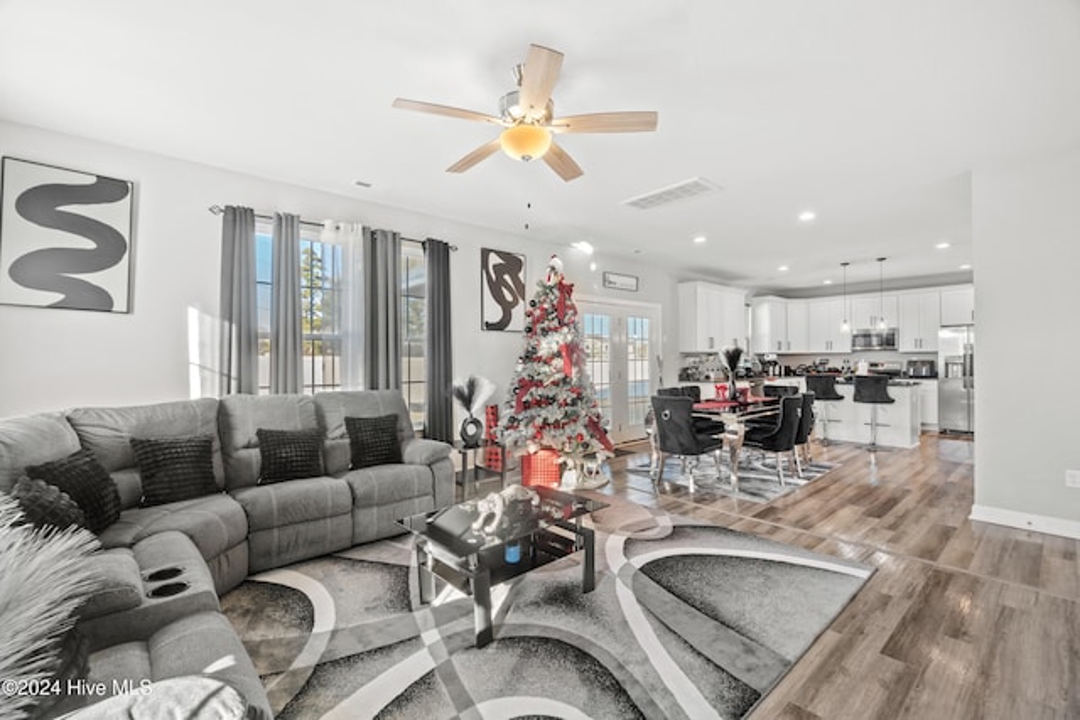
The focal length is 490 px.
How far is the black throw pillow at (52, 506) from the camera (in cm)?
195.2
